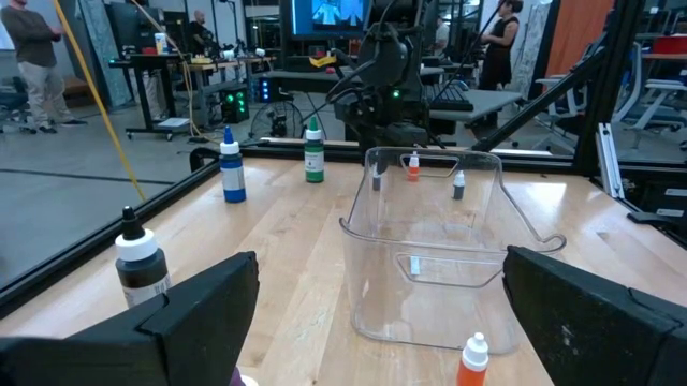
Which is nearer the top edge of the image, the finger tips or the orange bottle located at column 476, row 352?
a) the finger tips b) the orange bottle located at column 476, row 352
a

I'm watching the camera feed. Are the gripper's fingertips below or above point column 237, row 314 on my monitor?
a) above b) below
a

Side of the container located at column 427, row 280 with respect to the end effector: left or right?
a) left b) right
b

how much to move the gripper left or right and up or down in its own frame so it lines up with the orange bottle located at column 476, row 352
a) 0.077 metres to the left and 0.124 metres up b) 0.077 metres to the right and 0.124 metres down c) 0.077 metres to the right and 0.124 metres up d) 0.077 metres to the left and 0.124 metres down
b

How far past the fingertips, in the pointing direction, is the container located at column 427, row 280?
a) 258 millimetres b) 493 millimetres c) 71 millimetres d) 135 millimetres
d

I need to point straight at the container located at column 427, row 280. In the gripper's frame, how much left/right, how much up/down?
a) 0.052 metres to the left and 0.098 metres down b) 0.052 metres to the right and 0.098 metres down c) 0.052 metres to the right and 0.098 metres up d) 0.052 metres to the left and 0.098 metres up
b

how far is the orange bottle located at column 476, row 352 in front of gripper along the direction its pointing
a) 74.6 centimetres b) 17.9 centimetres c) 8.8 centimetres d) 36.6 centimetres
c

